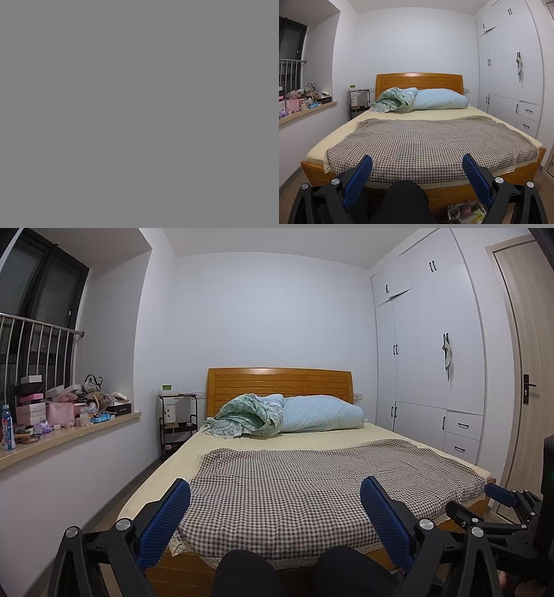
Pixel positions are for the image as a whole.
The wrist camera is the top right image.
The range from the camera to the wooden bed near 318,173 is 47 cm.
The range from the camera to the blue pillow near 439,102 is 179 cm.
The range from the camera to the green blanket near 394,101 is 160 cm.
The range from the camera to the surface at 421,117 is 141 cm.
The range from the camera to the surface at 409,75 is 238 cm.
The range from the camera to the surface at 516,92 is 135 cm.
